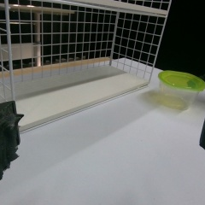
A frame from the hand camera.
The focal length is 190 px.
(1) The tub at (180, 87) — depth? Answer in centimetres.
Solution: ~40.7 cm.
(2) Check whether the distance from the camera to pixel (102, 142) is below 40 cm. Reply YES or NO.
Solution: YES.
(3) From the camera, how far is pixel (168, 166)? Answer in centimetres.
Solution: ~27.2 cm.
(4) Quick one: how much further out is pixel (182, 187) than pixel (51, 194)? Answer in centimetres.
Solution: ~3.9 cm.
(5) How far into the scene is pixel (172, 106), counting from the camera? Answer in centimetres.
Solution: ~44.2 cm.
